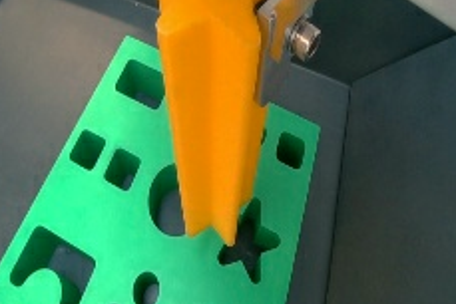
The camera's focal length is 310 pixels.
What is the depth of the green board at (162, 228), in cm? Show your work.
Real size ≈ 22.8 cm
Opposite edges: (51, 173), (288, 291)
Apparent size = √((288 − 51)² + (291 − 173)²) = 265 px
Depth = focal length × real size / apparent size = 310 × 22.8 / 265 = 26.7 cm
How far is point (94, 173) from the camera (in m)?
0.29
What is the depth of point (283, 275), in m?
0.26
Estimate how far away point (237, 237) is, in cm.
30.8
